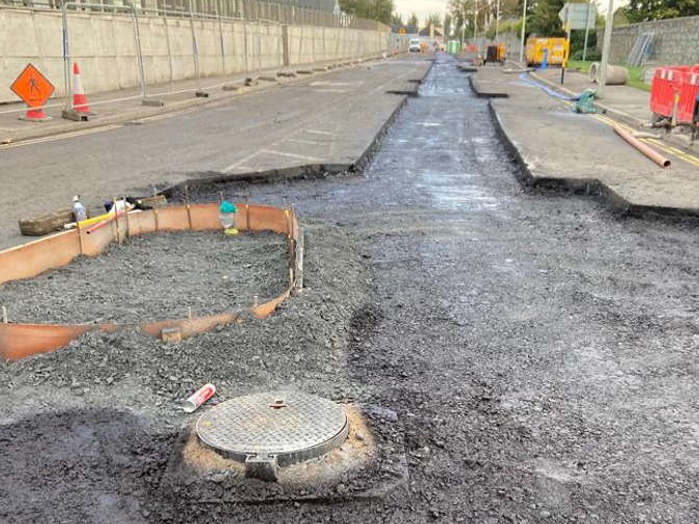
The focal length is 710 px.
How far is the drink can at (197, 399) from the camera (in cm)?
434.8
